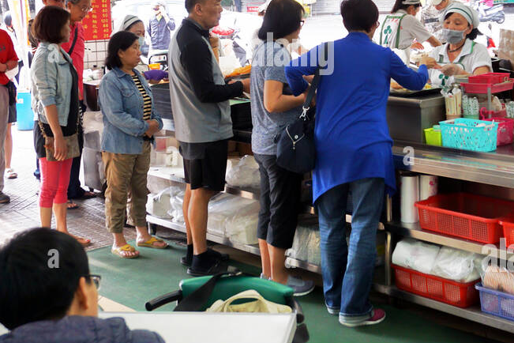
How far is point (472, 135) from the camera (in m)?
3.648
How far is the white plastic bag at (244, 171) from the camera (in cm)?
477.3
